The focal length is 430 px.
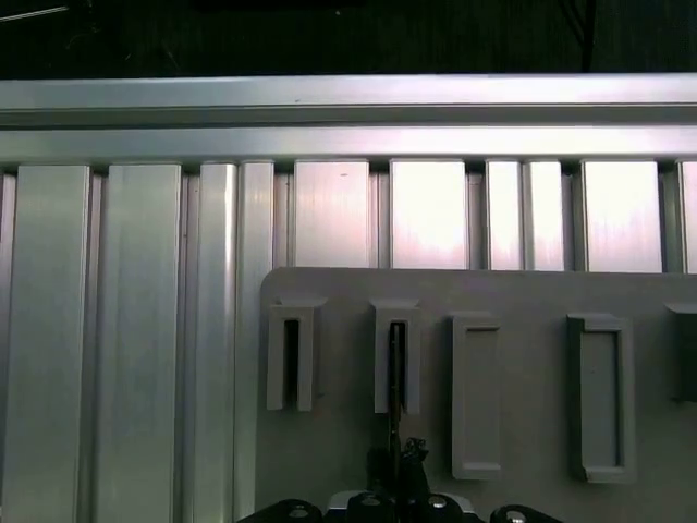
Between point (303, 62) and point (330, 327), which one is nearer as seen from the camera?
point (330, 327)

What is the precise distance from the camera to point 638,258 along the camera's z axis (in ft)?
0.565

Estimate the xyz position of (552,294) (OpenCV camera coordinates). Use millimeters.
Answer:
(79, 10, 165)

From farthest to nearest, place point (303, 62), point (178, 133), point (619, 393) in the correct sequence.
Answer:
point (303, 62), point (178, 133), point (619, 393)

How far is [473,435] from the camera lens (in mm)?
154

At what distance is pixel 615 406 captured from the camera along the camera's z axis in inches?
6.08

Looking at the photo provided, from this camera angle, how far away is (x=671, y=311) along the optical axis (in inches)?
6.49

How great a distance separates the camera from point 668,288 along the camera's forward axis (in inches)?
6.54

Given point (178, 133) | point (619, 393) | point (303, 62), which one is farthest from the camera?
point (303, 62)

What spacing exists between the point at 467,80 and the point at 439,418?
134 millimetres

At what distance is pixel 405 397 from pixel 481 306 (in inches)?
1.83

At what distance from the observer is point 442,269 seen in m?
0.166

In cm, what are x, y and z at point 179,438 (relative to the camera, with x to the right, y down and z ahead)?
(-6.7, 6.8, 17.0)

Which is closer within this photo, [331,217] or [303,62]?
[331,217]

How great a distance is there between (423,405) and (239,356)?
2.91 inches

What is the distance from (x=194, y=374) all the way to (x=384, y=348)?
7.9 cm

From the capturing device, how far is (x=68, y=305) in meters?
0.172

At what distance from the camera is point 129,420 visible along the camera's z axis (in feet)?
0.559

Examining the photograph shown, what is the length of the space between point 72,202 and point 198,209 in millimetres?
52

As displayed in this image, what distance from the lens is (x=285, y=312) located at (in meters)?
0.145

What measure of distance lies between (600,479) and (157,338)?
0.173 meters

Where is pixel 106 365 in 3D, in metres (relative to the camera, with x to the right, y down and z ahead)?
(-0.096, 0.039, 0.171)

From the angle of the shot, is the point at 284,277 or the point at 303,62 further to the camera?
the point at 303,62
